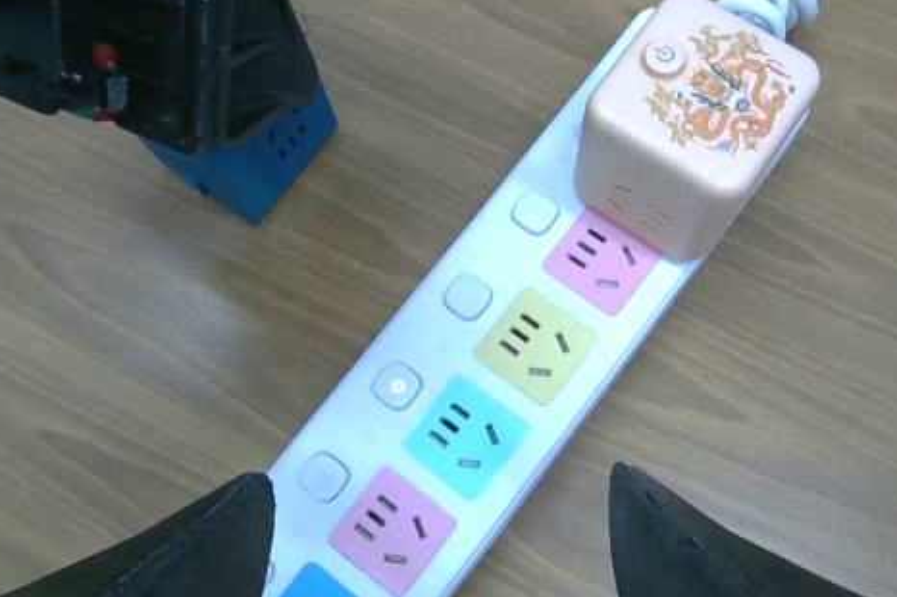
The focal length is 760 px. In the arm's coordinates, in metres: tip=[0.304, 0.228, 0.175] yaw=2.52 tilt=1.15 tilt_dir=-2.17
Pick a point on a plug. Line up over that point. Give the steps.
Plug: pixel (699, 108)
Where the gripper would land: (472, 538)
Gap right in the image ≈ 0.074 m
Gap up in the image ≈ 0.120 m
Image right, in the arm's axes = (cos(yaw), sin(yaw)) = (cos(2.52), sin(2.52)) = (-0.813, 0.582)
Image up, in the arm's axes = (-sin(yaw), cos(yaw)) = (-0.582, -0.813)
Move = gap right × image right + gap up × image up = 0.074 × (-0.813, 0.582) + 0.120 × (-0.582, -0.813) = (-0.130, -0.054) m
New position = tip + move = (0.304, 0.228) + (-0.130, -0.054) = (0.174, 0.174) m
Length of the move = √((-0.130)² + (-0.054)²) = 0.141 m
Lined up before moving (within 0.02 m)? 0.141 ≥ 0.02, so no
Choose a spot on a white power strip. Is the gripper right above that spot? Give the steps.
White power strip: pixel (437, 432)
Where the gripper would land: (472, 538)
Gap right in the image ≈ -0.011 m
Gap up in the image ≈ 0.038 m
Image right, in the arm's axes = (cos(yaw), sin(yaw)) = (cos(2.52), sin(2.52)) = (-0.813, 0.582)
Image up, in the arm's axes = (-sin(yaw), cos(yaw)) = (-0.582, -0.813)
Move = gap right × image right + gap up × image up = -0.011 × (-0.813, 0.582) + 0.038 × (-0.582, -0.813) = (-0.013, -0.037) m
New position = tip + move = (0.304, 0.228) + (-0.013, -0.037) = (0.291, 0.191) m
Length of the move = √((-0.013)² + (-0.037)²) = 0.039 m
Lined up (within 0.02 m)? 0.039 ≥ 0.02, so no
